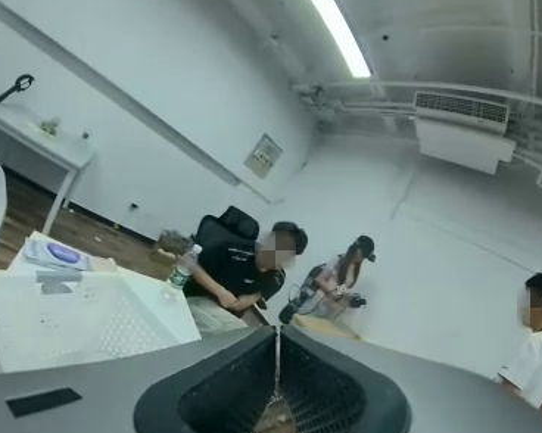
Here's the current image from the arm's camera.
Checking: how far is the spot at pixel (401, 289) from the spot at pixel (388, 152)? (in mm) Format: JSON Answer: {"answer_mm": 1790}
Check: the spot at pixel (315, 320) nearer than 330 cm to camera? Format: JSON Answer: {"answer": true}
